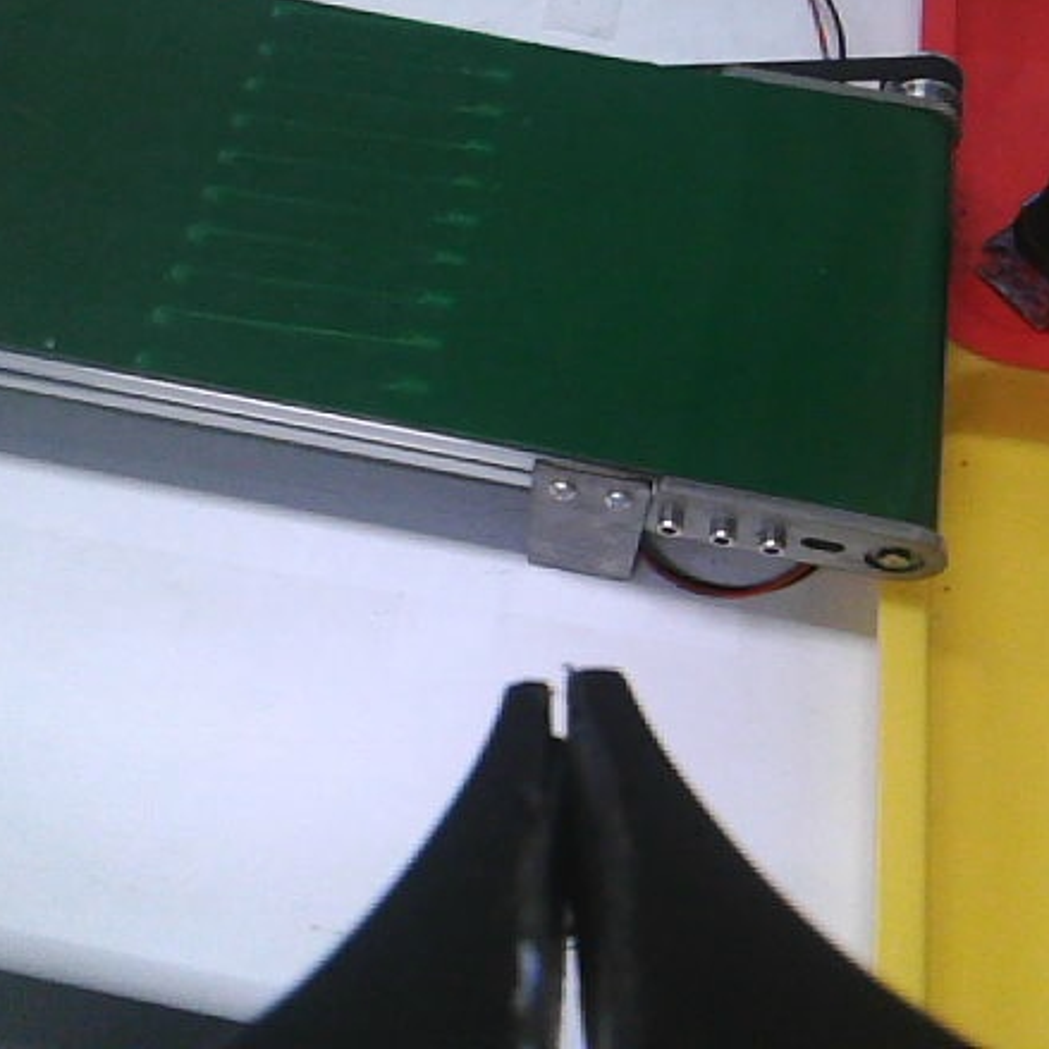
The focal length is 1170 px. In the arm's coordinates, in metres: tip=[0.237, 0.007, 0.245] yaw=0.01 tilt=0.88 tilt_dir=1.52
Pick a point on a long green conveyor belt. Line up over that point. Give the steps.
Long green conveyor belt: at (436, 247)
Where the gripper would land: (526, 995)
Offset right in the picture: about -0.028 m
Offset up in the picture: about 0.194 m
Picture right, in the arm's axes = (cos(yaw), sin(yaw)) = (cos(0.01), sin(0.01)) = (1.000, 0.010)
Picture up, in the arm's axes = (-sin(yaw), cos(yaw)) = (-0.010, 1.000)
Move = offset right * picture right + offset up * picture up = -0.028 * (1.000, 0.010) + 0.194 * (-0.010, 1.000) = (-0.030, 0.194) m
Target = tip + move = (0.237, 0.007) + (-0.030, 0.194) = (0.207, 0.201) m
Length of the move = sqrt((-0.030)^2 + 0.194^2) = 0.196 m
Lined up before the move (within 0.02 m)? 0.196 >= 0.02, so no
